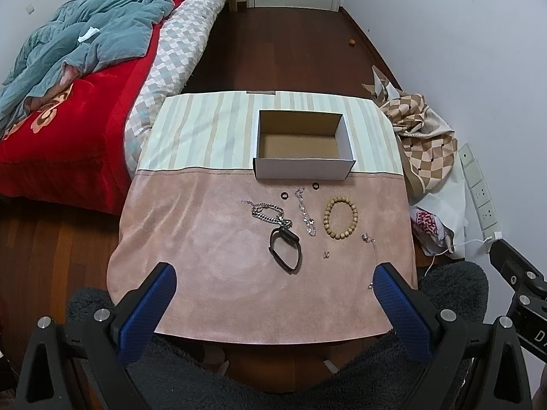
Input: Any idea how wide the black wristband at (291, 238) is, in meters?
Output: 0.05 meters
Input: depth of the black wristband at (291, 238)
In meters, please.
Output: 0.41 meters
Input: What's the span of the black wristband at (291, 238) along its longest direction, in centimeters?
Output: 8 centimeters
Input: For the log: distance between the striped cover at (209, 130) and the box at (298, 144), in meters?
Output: 0.20 meters
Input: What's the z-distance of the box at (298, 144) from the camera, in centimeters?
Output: 50 centimeters
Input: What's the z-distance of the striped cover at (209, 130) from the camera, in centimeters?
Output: 51 centimeters
